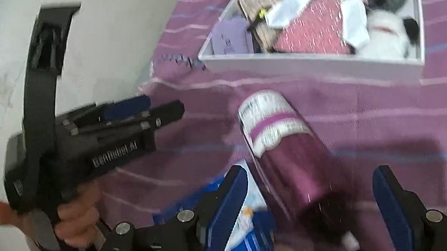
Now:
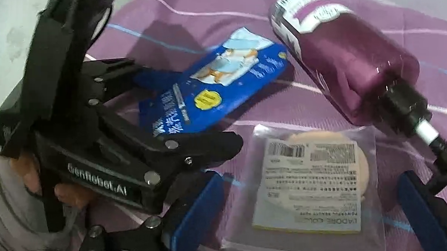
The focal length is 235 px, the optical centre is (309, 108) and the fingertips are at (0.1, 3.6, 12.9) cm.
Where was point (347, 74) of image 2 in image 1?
[287, 197]
